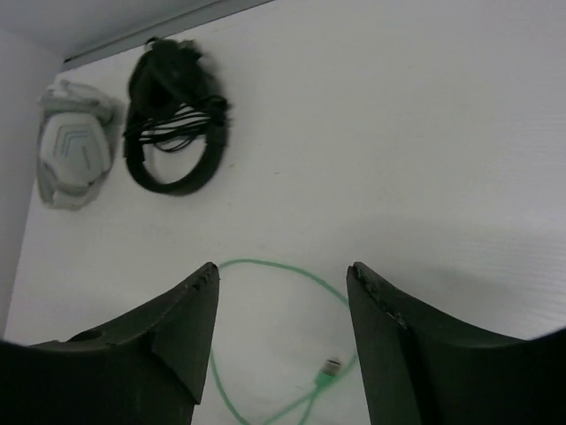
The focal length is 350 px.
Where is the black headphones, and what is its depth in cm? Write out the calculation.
Position in the image: (172, 90)
Opposite edges: (170, 194), (184, 42)
Size in pixels = sqrt((184 - 170)^2 + (194 - 42)^2) = 153 px
True size: about 18.1 cm
Distance from the camera = focal length * true size / size in pixels = 350 * 18.1 / 153 = 41.4 cm
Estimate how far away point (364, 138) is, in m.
0.326
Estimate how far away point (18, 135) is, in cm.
79.2
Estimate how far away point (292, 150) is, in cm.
37.1
